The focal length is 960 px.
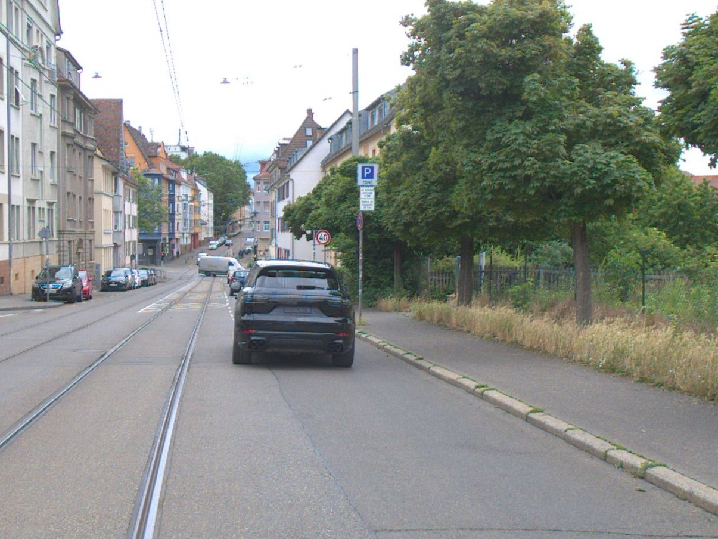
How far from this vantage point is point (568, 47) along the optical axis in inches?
606

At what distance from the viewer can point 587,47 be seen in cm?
1777

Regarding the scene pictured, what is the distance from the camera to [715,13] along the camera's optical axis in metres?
10.2

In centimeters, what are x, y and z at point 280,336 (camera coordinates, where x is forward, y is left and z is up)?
(1452, 119, -96)

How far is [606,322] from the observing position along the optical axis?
16400 mm

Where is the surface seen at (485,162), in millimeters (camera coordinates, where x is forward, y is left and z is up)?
(15800, -2053, 1651)

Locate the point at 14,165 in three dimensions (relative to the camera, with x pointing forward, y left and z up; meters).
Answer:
(47.81, 17.50, 5.04)

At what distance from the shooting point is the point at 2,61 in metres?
44.9

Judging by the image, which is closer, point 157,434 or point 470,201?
point 157,434

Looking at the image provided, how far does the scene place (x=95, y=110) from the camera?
77.1 metres

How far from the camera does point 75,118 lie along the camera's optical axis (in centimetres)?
7144

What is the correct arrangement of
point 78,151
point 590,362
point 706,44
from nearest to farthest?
point 706,44, point 590,362, point 78,151

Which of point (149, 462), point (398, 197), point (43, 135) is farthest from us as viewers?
point (43, 135)

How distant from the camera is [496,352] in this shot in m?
17.6

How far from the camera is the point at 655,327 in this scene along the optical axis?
15.1 metres

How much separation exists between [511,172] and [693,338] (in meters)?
4.08

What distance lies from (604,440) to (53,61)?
182ft

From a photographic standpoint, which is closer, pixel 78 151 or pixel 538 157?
pixel 538 157

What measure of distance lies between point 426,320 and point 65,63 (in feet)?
164

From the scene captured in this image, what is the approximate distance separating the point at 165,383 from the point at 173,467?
5.63 m

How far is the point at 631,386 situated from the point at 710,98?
428cm

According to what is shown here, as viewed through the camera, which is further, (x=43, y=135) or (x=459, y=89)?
(x=43, y=135)

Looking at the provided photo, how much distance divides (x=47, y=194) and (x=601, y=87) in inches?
1777
